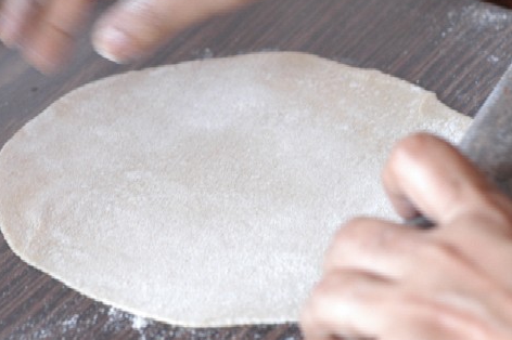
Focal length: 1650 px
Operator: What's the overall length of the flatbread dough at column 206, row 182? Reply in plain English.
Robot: About 7.4 inches.
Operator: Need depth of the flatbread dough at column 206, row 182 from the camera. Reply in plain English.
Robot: That's 25.4 inches.
